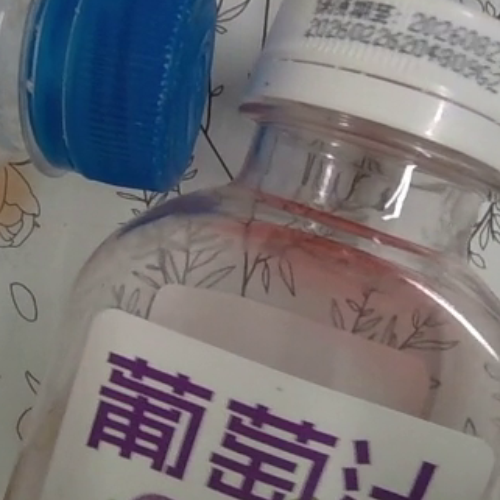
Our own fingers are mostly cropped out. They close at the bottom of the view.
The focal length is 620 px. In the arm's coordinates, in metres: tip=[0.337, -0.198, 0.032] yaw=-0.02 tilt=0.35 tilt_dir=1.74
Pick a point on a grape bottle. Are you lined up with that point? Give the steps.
Grape bottle: at (281, 324)
Spot straight below the gripper: (247, 476)
Offset right in the picture: about 0.005 m
Offset up in the picture: about 0.027 m
Picture right, in the arm's axes = (cos(yaw), sin(yaw)) = (cos(-0.02), sin(-0.02)) = (1.000, -0.020)
Picture up, in the arm's axes = (-sin(yaw), cos(yaw)) = (0.020, 1.000)
Move = offset right * picture right + offset up * picture up = 0.005 * (1.000, -0.020) + 0.027 * (0.020, 1.000) = (0.006, 0.027) m
New position = tip + move = (0.337, -0.198) + (0.006, 0.027) = (0.343, -0.171) m
Length of the move = sqrt(0.006^2 + 0.027^2) = 0.028 m
Lined up (within 0.02 m)? 0.028 >= 0.02, so no
